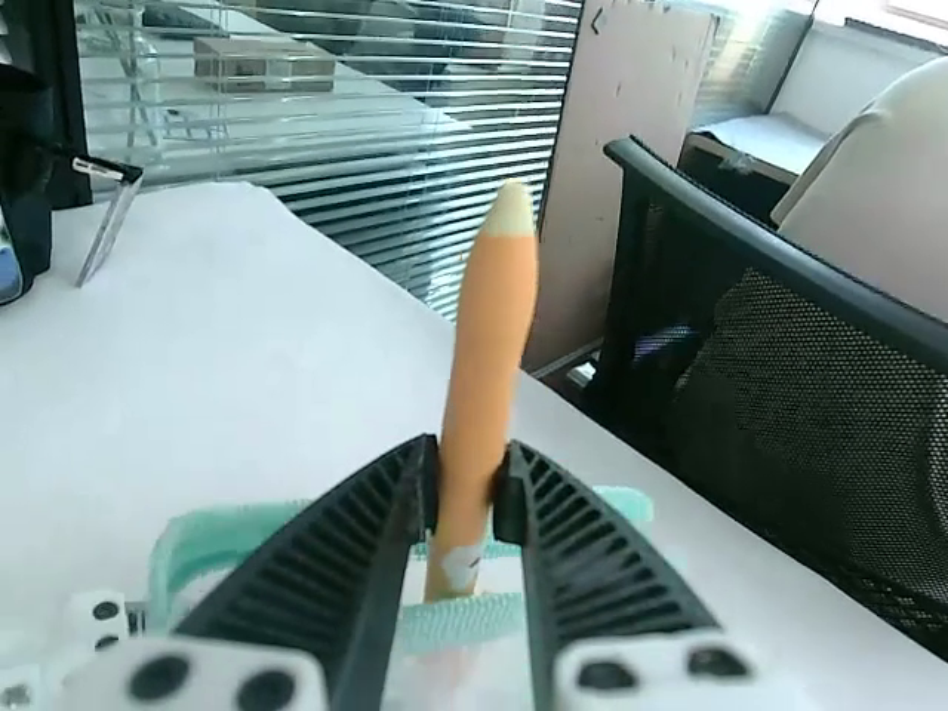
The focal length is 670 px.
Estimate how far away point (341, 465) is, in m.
0.429
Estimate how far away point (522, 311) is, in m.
0.123
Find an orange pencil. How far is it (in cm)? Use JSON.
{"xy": [498, 288], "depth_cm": 11.9}
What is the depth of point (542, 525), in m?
0.109
